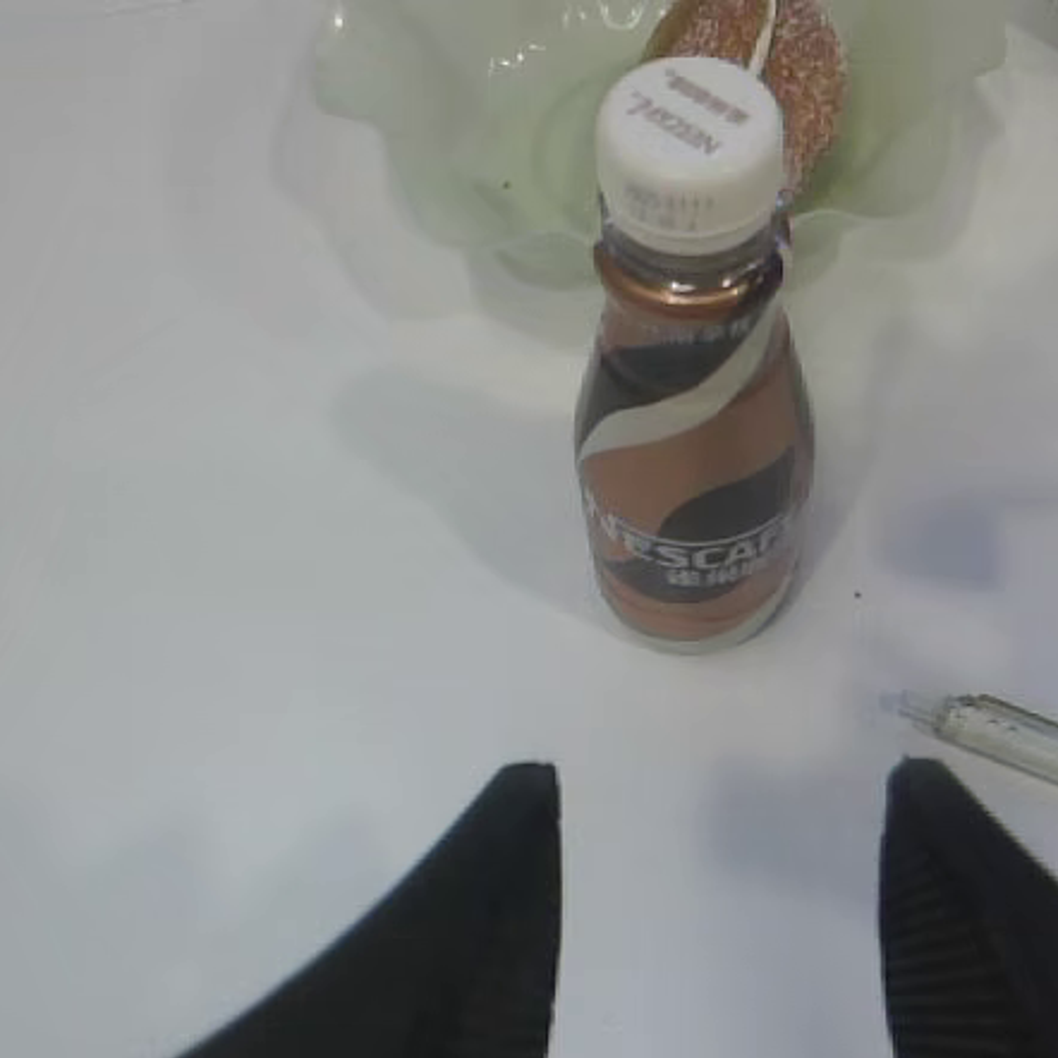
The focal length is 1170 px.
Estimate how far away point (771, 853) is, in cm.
30.1
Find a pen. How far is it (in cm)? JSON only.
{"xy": [982, 724], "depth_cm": 31.0}
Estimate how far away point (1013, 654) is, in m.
0.329
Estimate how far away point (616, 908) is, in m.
0.294
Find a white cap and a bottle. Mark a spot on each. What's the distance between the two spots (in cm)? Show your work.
White cap: pixel (690, 125), depth ≈ 19.6 cm
Bottle: pixel (695, 444), depth ≈ 24.4 cm
Offset across the image ≈ 4.9 cm
Depth offset = 24.4 − 19.6 = 4.8 cm
Distance = √(offset across the image² + depth offset²) = √(4.9² + 4.8²) = 6.9 cm
